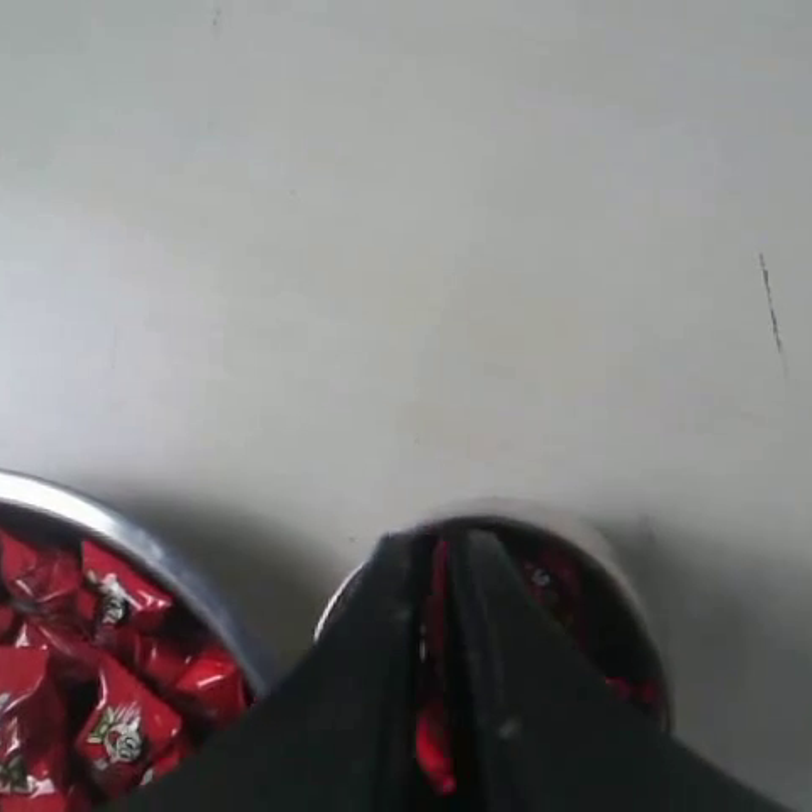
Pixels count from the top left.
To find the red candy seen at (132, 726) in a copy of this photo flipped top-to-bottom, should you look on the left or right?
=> left
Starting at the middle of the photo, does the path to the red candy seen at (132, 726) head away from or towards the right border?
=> away from
